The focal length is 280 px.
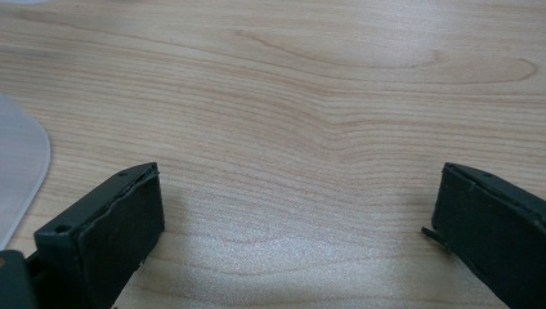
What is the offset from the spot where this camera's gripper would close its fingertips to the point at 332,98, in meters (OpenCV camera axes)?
(0.017, -0.031, 0.009)

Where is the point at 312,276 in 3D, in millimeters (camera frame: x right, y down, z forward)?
(13, 39, 89)

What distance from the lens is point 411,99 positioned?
0.396ft

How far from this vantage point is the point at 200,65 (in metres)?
0.130

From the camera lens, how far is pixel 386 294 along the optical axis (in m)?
0.086

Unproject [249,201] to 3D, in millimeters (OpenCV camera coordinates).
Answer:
(-8, 17, 100)

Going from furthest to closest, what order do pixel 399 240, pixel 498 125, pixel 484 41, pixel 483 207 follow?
pixel 484 41
pixel 498 125
pixel 399 240
pixel 483 207

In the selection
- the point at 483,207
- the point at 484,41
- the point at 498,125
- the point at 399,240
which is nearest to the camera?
the point at 483,207

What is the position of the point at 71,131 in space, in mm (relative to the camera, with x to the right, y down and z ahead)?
(-82, -9, 113)

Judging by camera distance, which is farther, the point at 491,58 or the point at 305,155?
the point at 491,58

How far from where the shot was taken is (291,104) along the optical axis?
0.120 metres

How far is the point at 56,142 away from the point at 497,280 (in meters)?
0.150

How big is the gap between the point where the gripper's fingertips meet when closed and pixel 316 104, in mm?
30

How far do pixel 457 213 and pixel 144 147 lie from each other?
0.352 ft

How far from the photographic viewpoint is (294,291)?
0.285 feet

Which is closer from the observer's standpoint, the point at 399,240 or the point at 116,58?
the point at 399,240

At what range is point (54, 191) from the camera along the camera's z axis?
0.334ft

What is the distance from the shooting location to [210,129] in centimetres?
11.4

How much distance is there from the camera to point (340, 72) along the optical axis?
12.8cm

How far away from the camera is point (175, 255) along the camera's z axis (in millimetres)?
92

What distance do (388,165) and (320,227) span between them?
0.119ft

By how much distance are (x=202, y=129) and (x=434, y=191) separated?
9.2 centimetres

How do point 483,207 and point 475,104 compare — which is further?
point 475,104

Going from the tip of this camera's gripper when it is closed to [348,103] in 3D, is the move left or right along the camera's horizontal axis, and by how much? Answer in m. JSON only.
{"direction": "right", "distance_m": 0.024}

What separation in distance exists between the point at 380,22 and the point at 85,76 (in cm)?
14.6

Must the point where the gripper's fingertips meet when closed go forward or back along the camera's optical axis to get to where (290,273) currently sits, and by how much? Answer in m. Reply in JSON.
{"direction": "back", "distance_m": 0.023}

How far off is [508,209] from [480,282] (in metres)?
0.043
